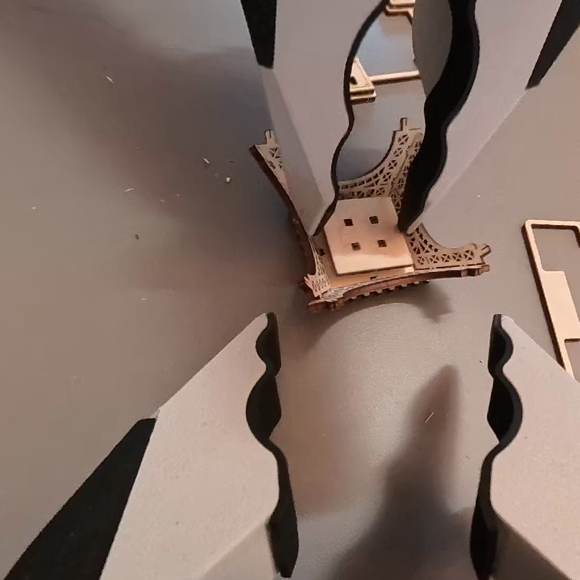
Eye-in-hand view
The point at (28, 483) sits 0.143 m from the camera.
The depth of the point at (510, 229) is 0.195 m.
The point at (65, 204) sits 0.194 m from the camera.
The point at (248, 510) lies at roughly 0.069 m from the camera.
The point at (14, 456) sits 0.147 m from the camera.
The direct distance between the point at (510, 229) and the point at (14, 456) works out to 0.205 m.
From the lens, the point at (347, 230) is about 0.177 m away.
